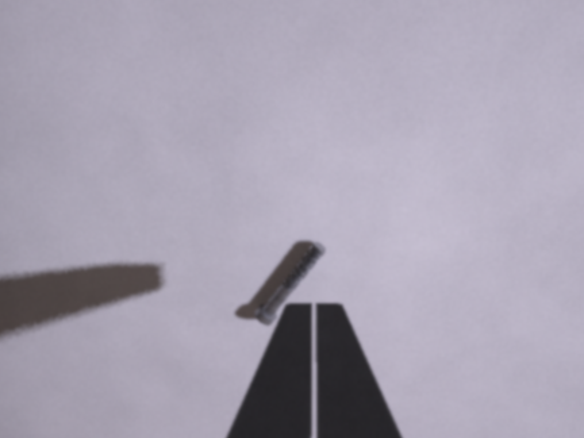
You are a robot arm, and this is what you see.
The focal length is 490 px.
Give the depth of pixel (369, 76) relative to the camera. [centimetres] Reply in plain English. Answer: From where the picture was taken, pixel (369, 76) is about 11.5 centimetres away.
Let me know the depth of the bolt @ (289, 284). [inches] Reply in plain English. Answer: Measured from the camera, the bolt @ (289, 284) is 5.4 inches away.
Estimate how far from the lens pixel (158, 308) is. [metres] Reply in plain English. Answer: Along the camera's viewing axis, pixel (158, 308) is 0.148 metres out.
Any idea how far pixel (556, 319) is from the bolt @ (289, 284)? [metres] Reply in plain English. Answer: Between pixel (556, 319) and the bolt @ (289, 284), the distance is 0.079 metres.
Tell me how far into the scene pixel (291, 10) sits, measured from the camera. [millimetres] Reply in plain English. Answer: In camera coordinates, pixel (291, 10) has a depth of 110 millimetres.
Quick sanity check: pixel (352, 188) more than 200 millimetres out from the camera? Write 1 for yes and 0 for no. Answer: 0
